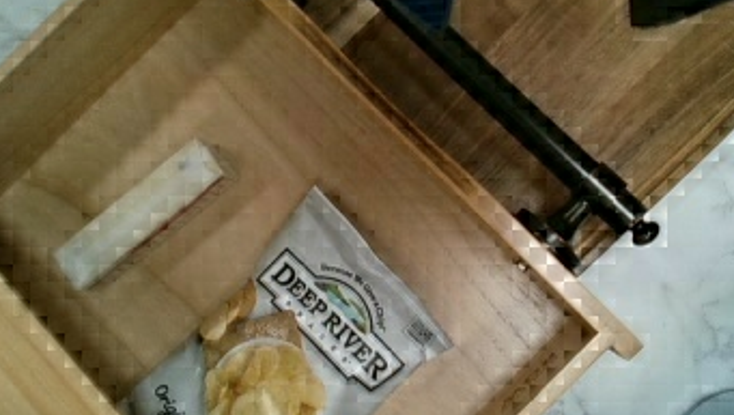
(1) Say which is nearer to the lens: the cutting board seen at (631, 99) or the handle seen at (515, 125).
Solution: The handle
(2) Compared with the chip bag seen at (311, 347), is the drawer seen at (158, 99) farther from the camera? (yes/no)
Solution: Yes
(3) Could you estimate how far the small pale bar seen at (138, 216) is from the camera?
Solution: 430 mm
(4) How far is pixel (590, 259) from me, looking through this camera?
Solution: 432 mm
